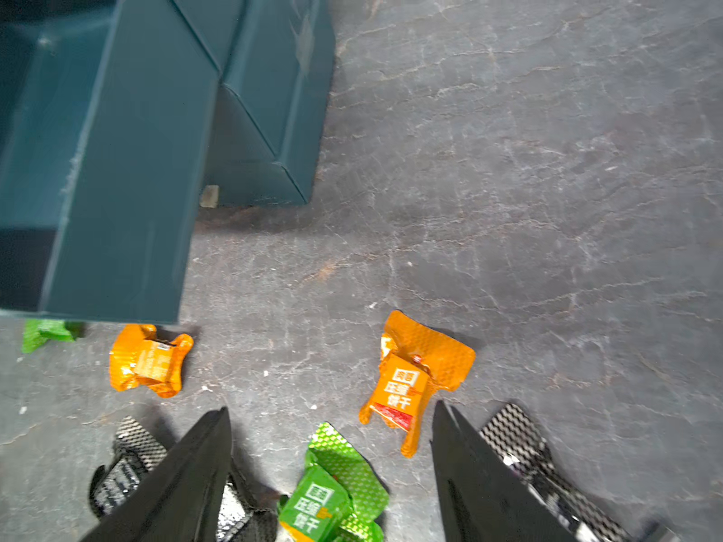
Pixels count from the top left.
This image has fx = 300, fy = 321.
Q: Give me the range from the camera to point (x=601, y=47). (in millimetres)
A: 304 millimetres.
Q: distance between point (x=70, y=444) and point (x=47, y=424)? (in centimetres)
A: 4.2 centimetres.
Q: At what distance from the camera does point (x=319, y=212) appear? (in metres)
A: 0.308 metres.
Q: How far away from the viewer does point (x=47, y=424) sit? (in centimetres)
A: 29.5 centimetres.
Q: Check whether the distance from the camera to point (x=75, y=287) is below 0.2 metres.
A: Yes.
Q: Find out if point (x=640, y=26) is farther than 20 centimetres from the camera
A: Yes.
